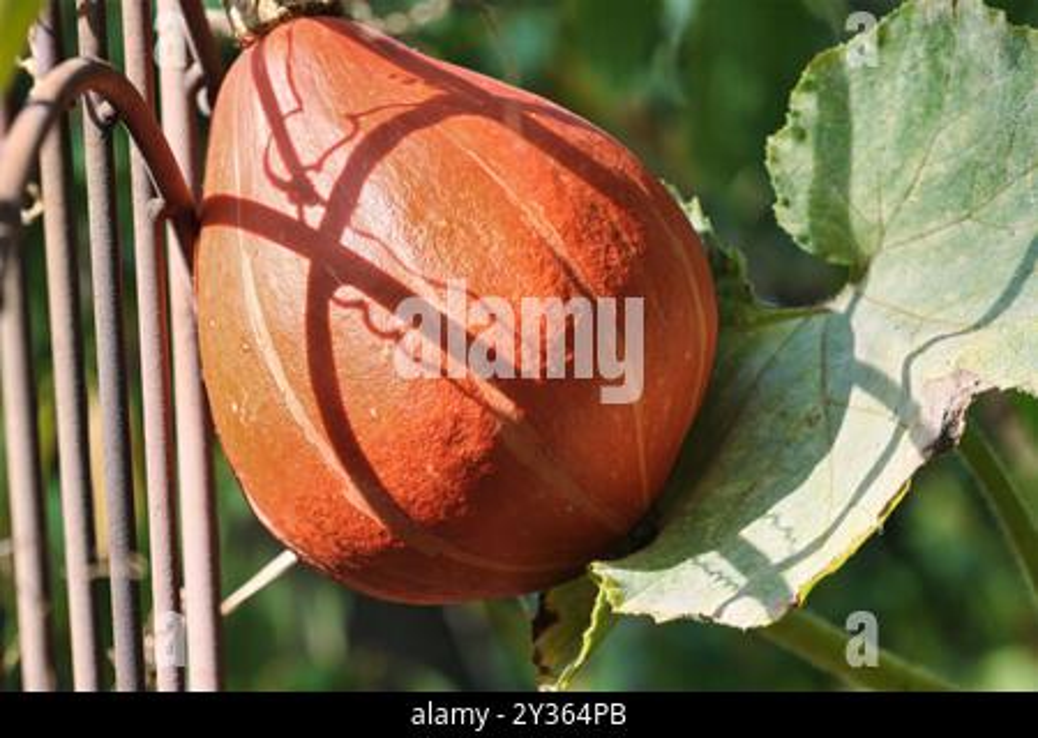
Judging from the image, how far is the plant stem at pixel (836, 660) from the orange pumpkin at pixel (404, 227)? (Unit: cm)
approximately 24.2 centimetres
From the green leaf at pixel (568, 630), how far is point (732, 317)? (Unit: cm)
approximately 12.5 centimetres
Find the distance between point (716, 409) and point (649, 598). (Unit: cm)
approximately 11.2 centimetres
If I'm looking through this camera, how far away is the green leaf at pixel (568, 630)? (Unit: cm)
approximately 106.6 centimetres
Looking at this photo, what's the depth of the plant stem at pixel (836, 660)? (Unit: cm)
approximately 110.5 centimetres
Is the separation between the orange pumpkin at pixel (404, 227) and the camera under 210 centimetres? Write 1 for yes and 0 for no.
1
